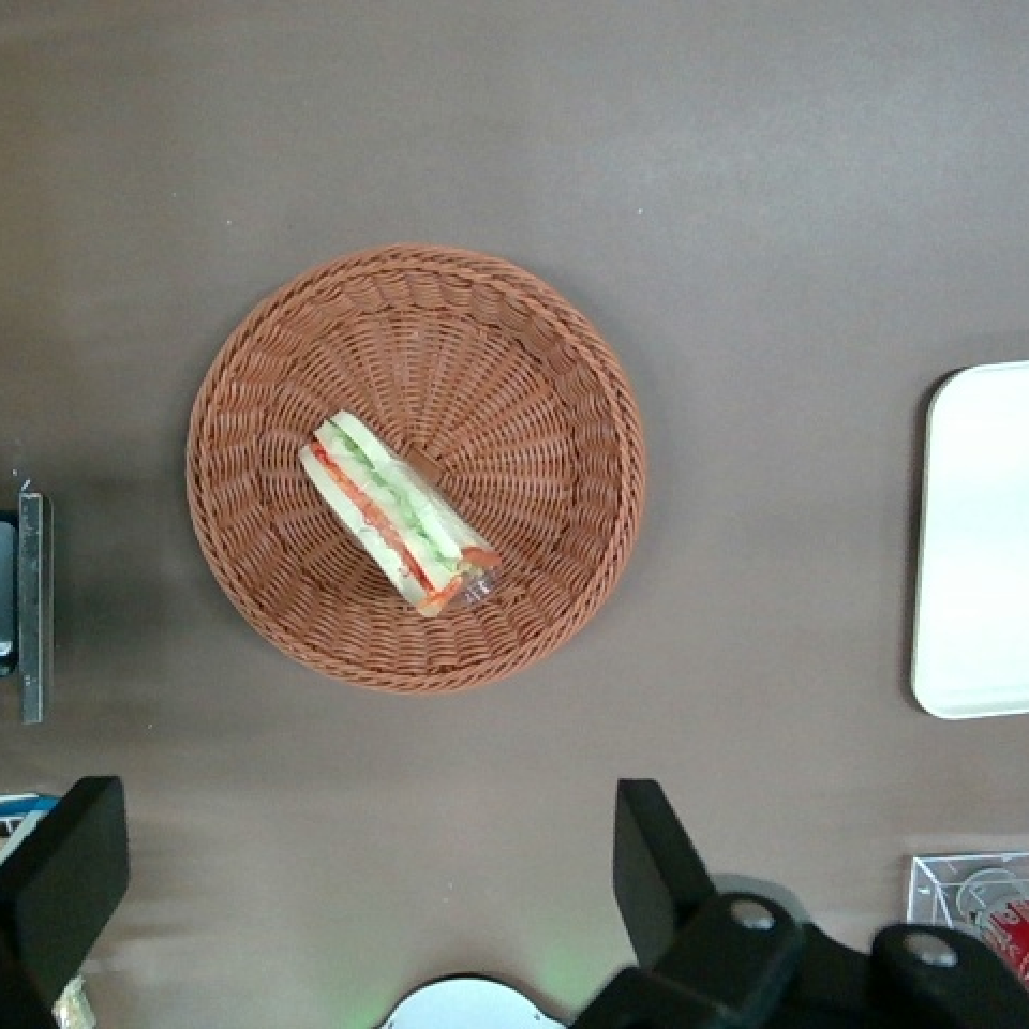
Operator: The basket seen at (264, 429) — how wide is it in reality (centimetres)?
Robot: 29.2
Operator: Depth-wise, the tray seen at (1025, 534) or the sandwich seen at (395, 517): which comes first?
Robot: sandwich
